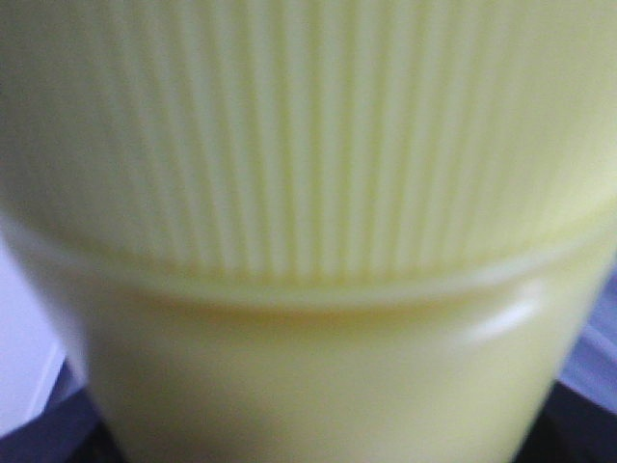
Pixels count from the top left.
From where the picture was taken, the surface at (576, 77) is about 91 mm away.
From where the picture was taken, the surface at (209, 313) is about 96 mm away.
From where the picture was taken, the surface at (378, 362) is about 97 mm away.
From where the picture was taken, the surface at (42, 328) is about 409 mm away.
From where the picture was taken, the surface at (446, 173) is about 102 mm away.
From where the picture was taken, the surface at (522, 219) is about 111 mm away.
